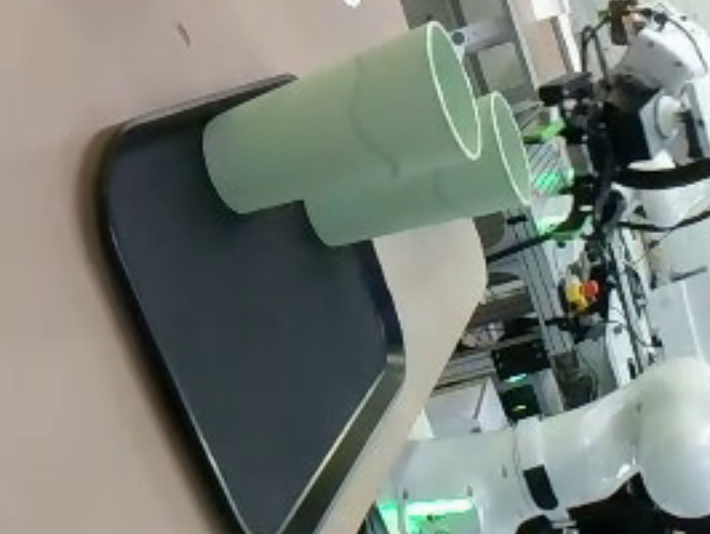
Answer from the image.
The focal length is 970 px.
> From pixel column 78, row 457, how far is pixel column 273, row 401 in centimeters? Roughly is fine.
19 cm
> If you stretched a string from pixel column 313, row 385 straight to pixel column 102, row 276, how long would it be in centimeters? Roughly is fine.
22 cm
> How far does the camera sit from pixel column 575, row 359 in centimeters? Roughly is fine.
277 cm
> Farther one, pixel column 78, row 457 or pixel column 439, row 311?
pixel column 439, row 311
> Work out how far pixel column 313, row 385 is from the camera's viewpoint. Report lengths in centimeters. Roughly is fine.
66 cm
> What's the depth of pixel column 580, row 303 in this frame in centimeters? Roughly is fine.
255 cm
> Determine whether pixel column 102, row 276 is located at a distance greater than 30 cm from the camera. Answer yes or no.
yes
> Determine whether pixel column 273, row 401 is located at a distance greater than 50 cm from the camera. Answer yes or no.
yes
